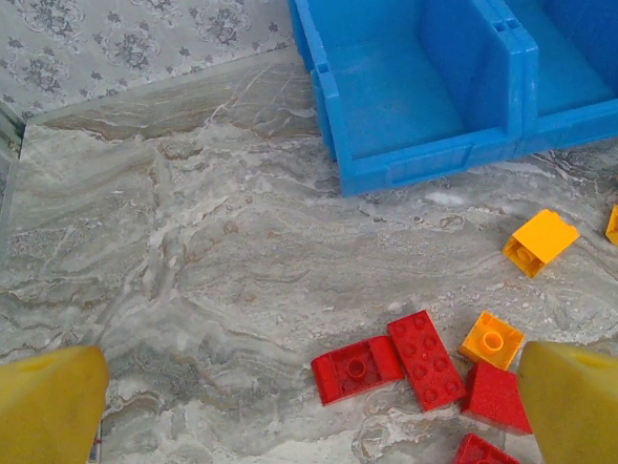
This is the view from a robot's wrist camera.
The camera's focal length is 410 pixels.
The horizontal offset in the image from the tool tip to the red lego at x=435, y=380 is 9 cm right.
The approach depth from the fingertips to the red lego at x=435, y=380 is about 14 cm.
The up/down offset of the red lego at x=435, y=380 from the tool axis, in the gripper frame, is 16 cm down.
